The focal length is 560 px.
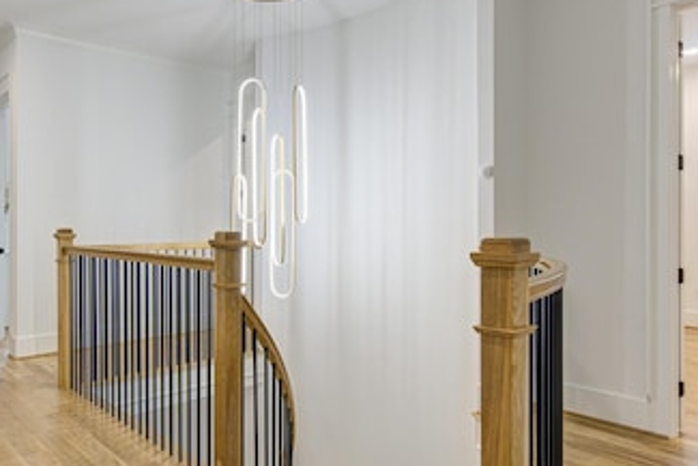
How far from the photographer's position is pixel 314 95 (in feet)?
16.2

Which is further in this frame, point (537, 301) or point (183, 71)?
point (183, 71)

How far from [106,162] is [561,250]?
383 cm

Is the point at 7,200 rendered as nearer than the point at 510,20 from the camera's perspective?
No

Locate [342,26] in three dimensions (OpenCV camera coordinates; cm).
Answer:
(-8, -172, 466)

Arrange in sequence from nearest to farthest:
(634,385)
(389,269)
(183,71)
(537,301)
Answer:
(537,301), (634,385), (389,269), (183,71)

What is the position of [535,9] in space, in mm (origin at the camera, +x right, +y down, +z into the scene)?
(1164, -1434, 3720)

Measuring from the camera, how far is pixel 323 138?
4893 millimetres

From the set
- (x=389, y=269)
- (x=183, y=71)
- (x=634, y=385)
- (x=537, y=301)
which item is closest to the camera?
(x=537, y=301)

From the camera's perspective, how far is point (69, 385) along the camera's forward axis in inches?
142

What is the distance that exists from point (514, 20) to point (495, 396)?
9.52 ft

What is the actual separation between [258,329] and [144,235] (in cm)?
264

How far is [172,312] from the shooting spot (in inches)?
118

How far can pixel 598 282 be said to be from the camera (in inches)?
139

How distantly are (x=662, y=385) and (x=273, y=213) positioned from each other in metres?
2.55

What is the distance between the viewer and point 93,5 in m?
3.94

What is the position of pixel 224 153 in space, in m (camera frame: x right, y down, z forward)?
(-1.37, -0.86, 5.90)

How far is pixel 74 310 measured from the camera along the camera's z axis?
145 inches

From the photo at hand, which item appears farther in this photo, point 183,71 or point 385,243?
point 183,71

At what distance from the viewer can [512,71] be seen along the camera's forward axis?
3.62 metres

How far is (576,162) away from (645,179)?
15.5 inches

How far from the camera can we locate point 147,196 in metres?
5.26

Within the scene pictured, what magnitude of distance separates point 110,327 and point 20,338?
1.53 metres
